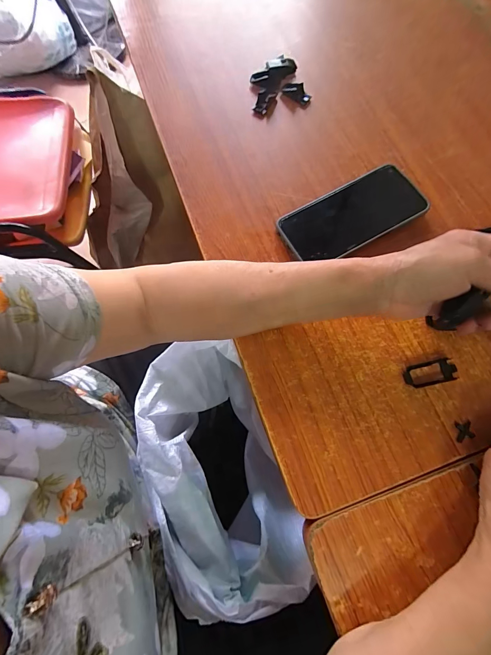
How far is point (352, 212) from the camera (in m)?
0.353
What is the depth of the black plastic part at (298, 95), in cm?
42.5
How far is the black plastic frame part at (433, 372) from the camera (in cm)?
30.8
